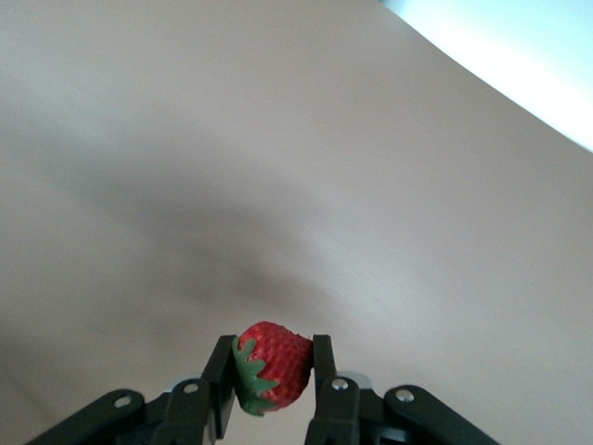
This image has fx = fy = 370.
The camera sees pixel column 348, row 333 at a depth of 25.0 cm.
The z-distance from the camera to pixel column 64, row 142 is 24.5 cm.
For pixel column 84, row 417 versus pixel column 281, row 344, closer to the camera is pixel column 84, row 417.
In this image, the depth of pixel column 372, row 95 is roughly 25.4 cm.
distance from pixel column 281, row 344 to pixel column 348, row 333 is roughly 12.0 cm
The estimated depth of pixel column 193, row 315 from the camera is 24.6 cm.
